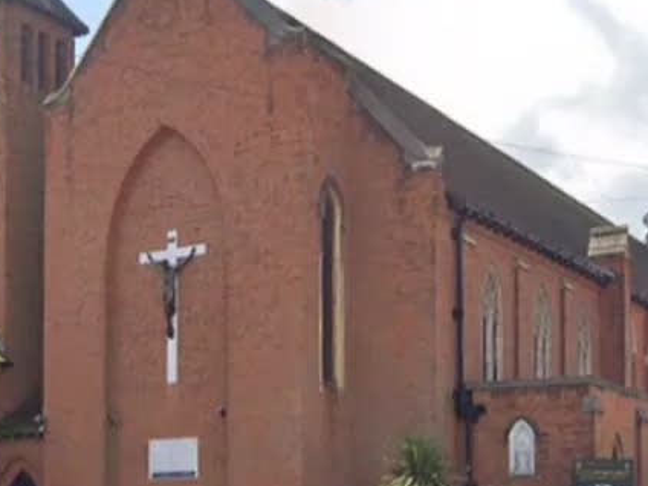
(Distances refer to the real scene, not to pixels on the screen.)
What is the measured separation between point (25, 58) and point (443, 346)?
49.6 ft

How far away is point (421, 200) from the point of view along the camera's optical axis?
31.2 metres

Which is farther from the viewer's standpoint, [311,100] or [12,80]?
[12,80]

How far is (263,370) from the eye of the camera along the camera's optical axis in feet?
100

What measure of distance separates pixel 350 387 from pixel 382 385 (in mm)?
745

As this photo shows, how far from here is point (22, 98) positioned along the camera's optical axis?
38832 millimetres

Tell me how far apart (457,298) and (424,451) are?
6.06 metres

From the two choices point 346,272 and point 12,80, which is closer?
point 346,272

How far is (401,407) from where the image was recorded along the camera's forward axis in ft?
101

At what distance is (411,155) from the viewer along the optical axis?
31.6 m

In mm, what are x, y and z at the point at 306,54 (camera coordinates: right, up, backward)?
(-370, 4025, -31247)

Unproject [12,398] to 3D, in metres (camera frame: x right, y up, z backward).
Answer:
(-7.78, -3.90, -37.33)

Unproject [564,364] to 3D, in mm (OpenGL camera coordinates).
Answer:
(6564, -3321, -39473)

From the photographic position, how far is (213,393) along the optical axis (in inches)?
1248

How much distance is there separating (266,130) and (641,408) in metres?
10.5

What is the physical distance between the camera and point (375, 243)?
31.6 m

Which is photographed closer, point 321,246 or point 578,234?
point 321,246

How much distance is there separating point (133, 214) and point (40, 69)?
25.7ft

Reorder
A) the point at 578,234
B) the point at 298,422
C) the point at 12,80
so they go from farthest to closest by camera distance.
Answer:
1. the point at 578,234
2. the point at 12,80
3. the point at 298,422

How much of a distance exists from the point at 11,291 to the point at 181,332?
734 cm

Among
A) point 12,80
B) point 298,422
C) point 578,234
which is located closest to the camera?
point 298,422

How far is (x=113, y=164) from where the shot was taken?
33727 millimetres

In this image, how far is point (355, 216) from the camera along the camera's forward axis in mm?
31936
